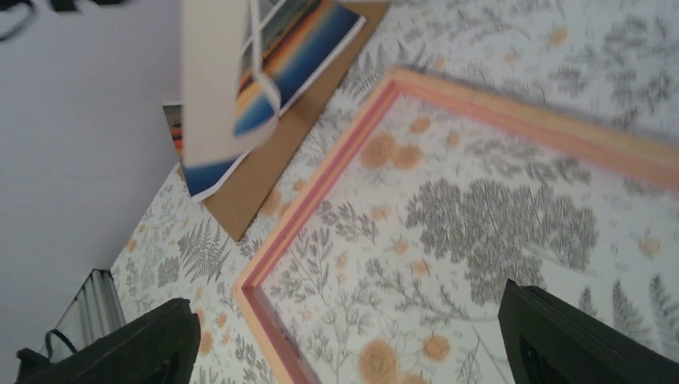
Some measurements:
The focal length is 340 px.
- depth of the spot at (169, 235)
Tell me briefly.
- Looks like 61.2 cm.
- Compute the depth of the spot at (574, 42) in camera coordinates. Answer in a sentence.
- The camera is 30.4 cm from the spot at (574, 42).
- Who's closer to the camera, the spot at (519, 194) or the spot at (350, 197)? Tell me briefly.
- Looks like the spot at (519, 194).
- How do the spot at (247, 332) and the spot at (95, 108) compare, which is closer to the camera? Answer in a sentence.
- The spot at (247, 332) is nearer.
- Give me the depth of the spot at (323, 207). Answer in a sentence.
- It's 41.1 cm away.
- Judging from the image, how far is the spot at (574, 42) from the spot at (169, 235)? Tell me briefly.
- Just about 63.6 cm.
- Work out how far the spot at (350, 197) is from the spot at (95, 108). Tell me briefly.
- Looks like 56.6 cm.
